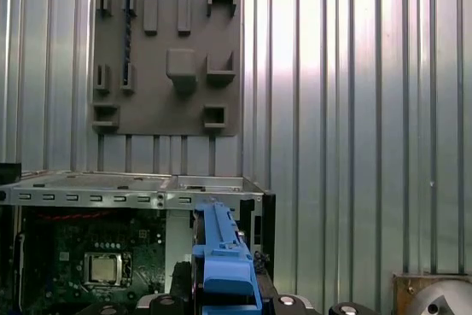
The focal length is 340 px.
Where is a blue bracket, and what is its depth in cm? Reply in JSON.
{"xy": [228, 272], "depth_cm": 12.1}
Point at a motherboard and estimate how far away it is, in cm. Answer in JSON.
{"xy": [78, 257], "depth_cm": 46.0}
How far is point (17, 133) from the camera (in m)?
0.483
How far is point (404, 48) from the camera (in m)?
0.485
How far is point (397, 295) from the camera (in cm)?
46.7
